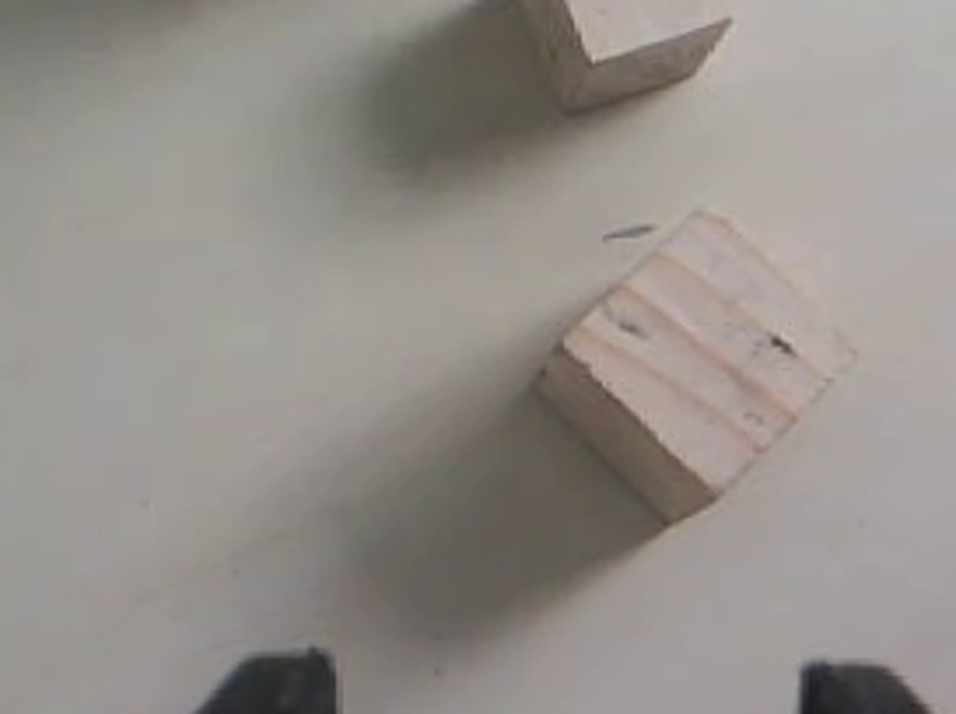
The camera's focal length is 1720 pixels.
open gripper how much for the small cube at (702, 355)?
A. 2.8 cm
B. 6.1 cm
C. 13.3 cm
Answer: B
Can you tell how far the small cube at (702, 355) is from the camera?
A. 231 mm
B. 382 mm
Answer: B
